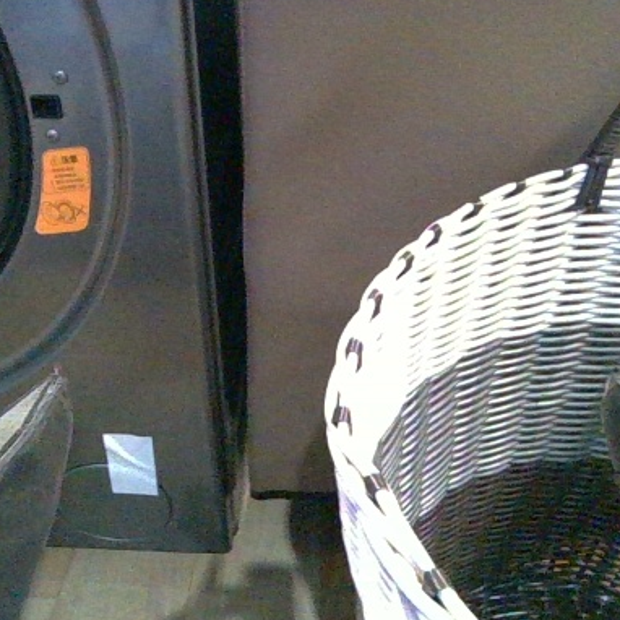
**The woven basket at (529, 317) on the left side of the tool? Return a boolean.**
false

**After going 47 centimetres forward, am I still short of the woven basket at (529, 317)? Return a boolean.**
false

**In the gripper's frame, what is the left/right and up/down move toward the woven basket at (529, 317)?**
right: 15.7 centimetres and down: 17.8 centimetres

